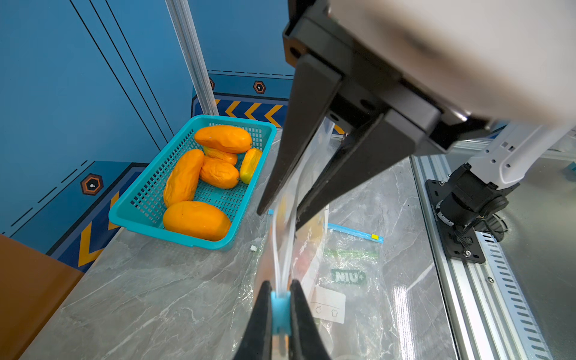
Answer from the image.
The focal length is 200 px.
Work out how far the spot at (65,85) is from the teal basket at (124,214). Tell me briefly. -> Around 24.7 centimetres.
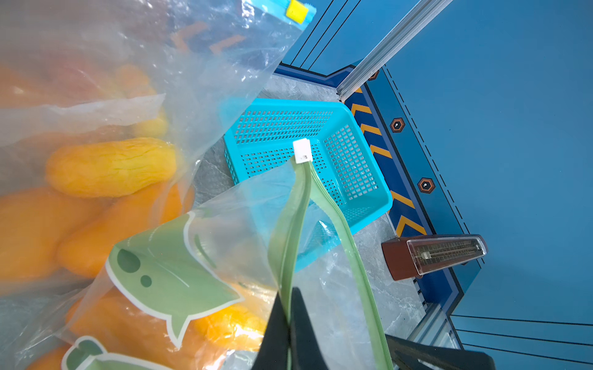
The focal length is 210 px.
Work out how far the spot at (308,298) is from the spot at (273,353). Tell me briefly. -> Around 30.4 centimetres.
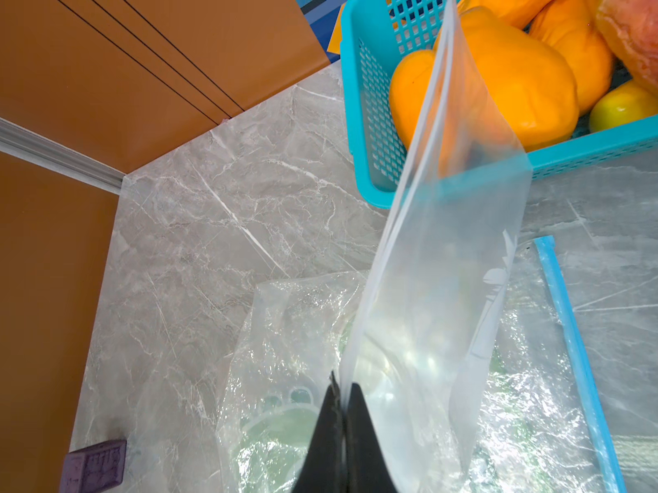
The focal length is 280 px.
Work out how far the spot at (629,237) is from the spot at (339,157). Tell me briefly. -> Around 32.2 centimetres.
